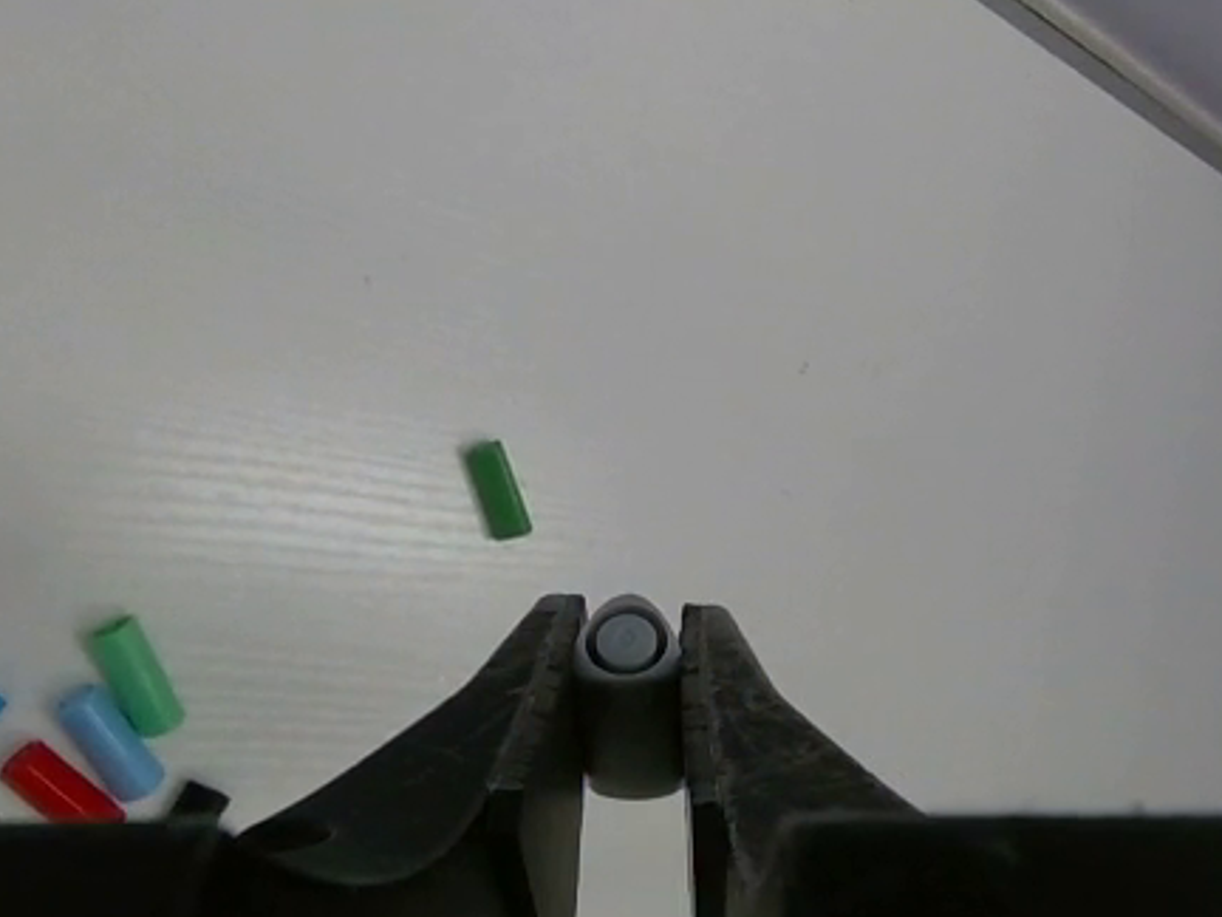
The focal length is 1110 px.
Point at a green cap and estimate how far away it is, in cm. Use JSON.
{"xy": [140, 683], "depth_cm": 27.7}
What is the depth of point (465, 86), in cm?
34.2
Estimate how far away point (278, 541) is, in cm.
30.8
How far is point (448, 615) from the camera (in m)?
0.341
